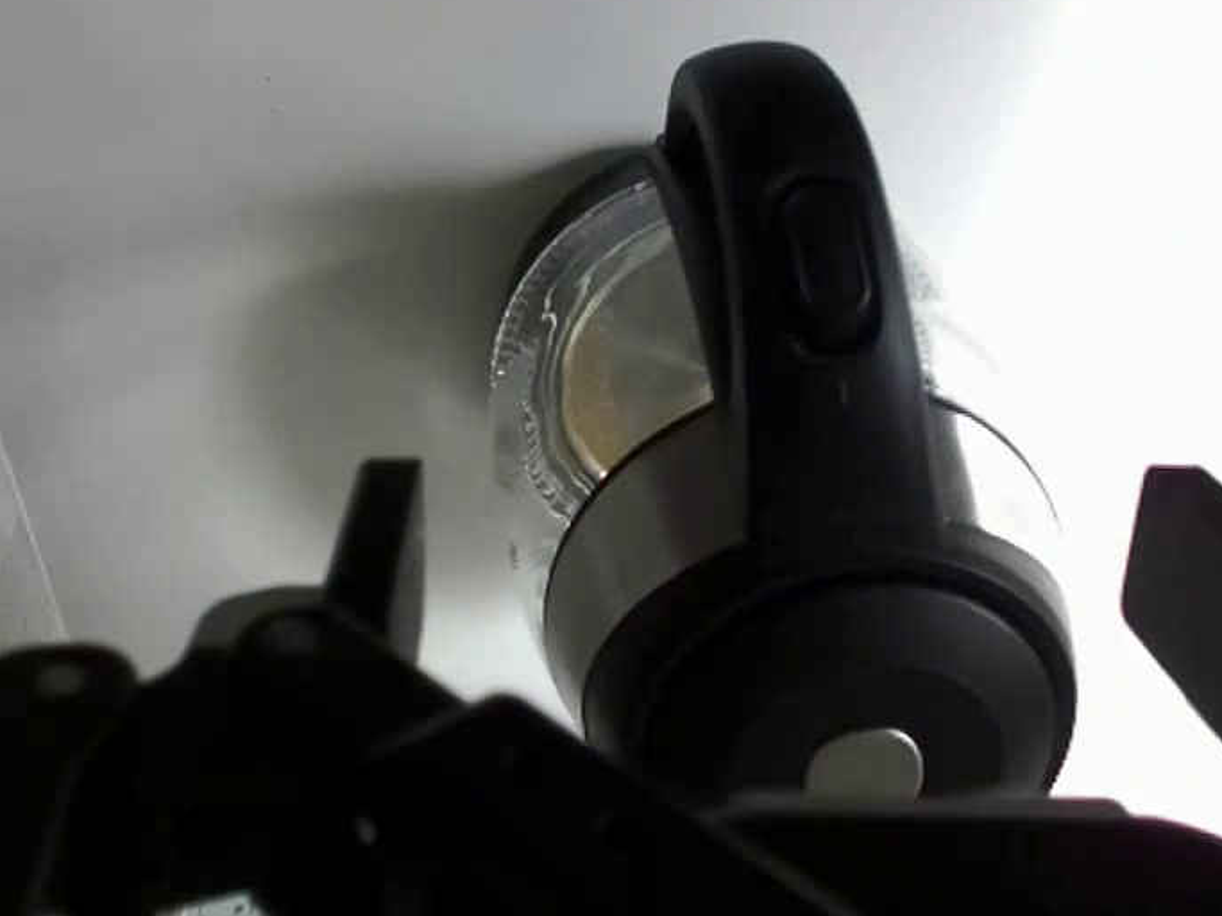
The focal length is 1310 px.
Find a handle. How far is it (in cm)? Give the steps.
Position in the image: (764, 165)
Edges: (700, 326), (903, 275)
Size in pixels = sqrt((903 - 700)^2 + (326 - 275)^2) = 209 px
Actual size ≈ 4.4 cm
Depth = focal length * actual size / size in pixels = 1310 * 4.4 / 209 = 27.6 cm
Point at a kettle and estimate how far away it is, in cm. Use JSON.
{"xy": [779, 514], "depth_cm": 26.0}
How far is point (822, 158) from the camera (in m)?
0.28
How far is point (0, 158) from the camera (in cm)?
45.8
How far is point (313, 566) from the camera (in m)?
0.55
